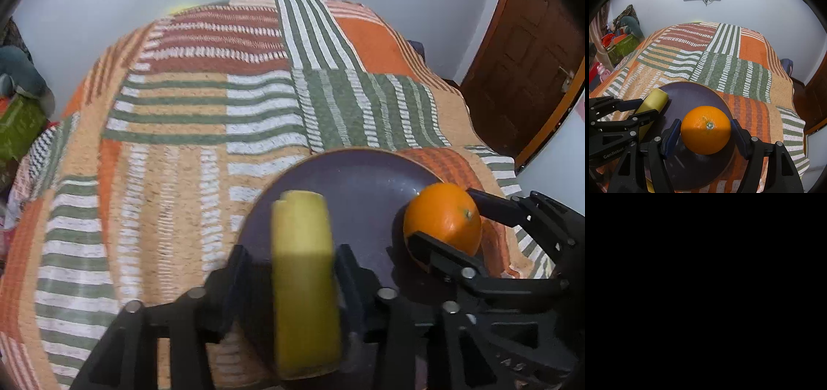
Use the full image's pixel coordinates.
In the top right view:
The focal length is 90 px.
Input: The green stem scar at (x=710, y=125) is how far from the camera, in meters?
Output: 0.095 meters
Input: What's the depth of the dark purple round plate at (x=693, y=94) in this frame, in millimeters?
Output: 162 millimeters
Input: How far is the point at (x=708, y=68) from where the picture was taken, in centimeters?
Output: 23.2 centimeters
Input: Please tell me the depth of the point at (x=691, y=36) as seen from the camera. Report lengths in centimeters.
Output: 28.2 centimeters
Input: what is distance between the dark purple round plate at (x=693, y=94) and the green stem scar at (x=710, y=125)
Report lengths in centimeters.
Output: 8.0 centimeters
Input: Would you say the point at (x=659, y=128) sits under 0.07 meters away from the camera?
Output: No
